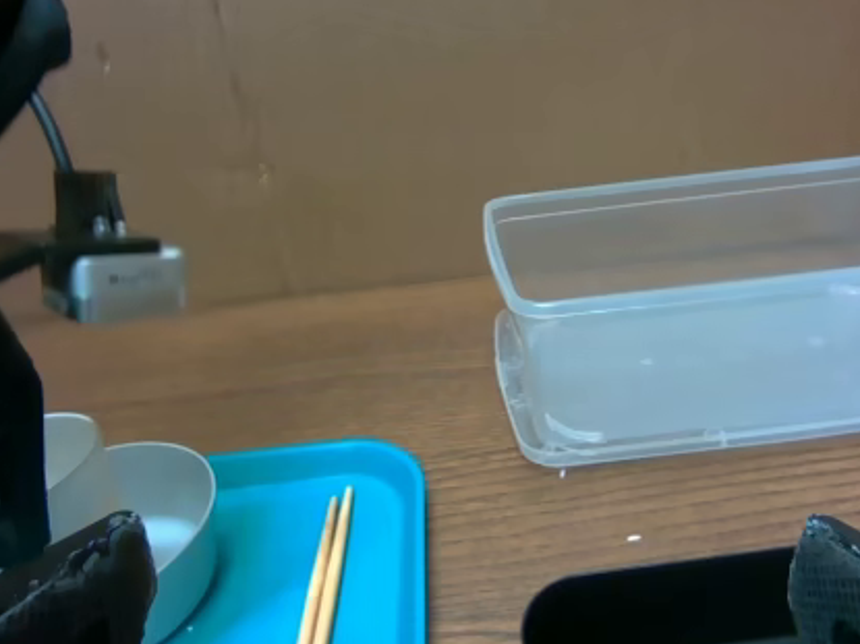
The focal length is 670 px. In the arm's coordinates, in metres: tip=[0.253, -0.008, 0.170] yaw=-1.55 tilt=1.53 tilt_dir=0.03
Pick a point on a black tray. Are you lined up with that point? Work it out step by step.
Black tray: at (682, 628)
Where the gripper would land if it went straight down: below the image
Gap right in the image ≈ 0.067 m
Gap up in the image ≈ 0.113 m
Image right, in the arm's axes = (cos(yaw), sin(yaw)) = (cos(-1.55), sin(-1.55)) = (0.021, -1.000)
Image up, in the arm's axes = (-sin(yaw), cos(yaw)) = (1.000, 0.021)
Move = gap right · image right + gap up · image up = 0.067 · (0.021, -1.000) + 0.113 · (1.000, 0.021) = (0.114, -0.065) m
New position = tip + move = (0.253, -0.008) + (0.114, -0.065) = (0.367, -0.073) m
Length of the move = √(0.114² + (-0.065)²) = 0.131 m
Lined up (within 0.02 m)? 0.131 ≥ 0.02, so no
